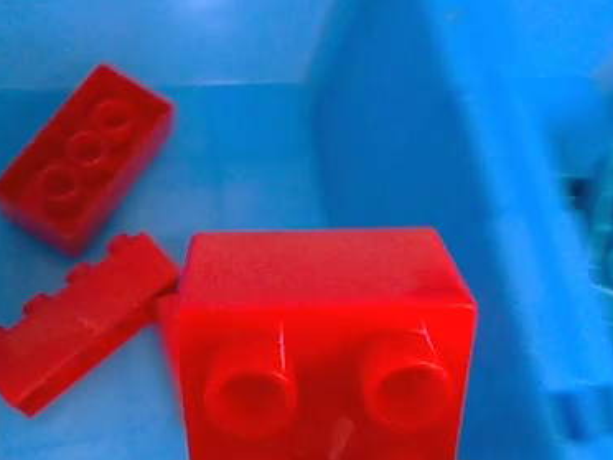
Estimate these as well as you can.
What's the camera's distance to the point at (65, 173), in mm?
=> Approximately 220 millimetres
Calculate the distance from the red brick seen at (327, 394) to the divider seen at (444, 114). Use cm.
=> Approximately 11.7 centimetres
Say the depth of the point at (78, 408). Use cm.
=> Approximately 21.4 centimetres
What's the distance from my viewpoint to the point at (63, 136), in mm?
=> Approximately 225 millimetres
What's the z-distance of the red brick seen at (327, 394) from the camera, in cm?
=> Approximately 7.0 centimetres
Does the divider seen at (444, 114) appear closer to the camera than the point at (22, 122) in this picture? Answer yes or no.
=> Yes
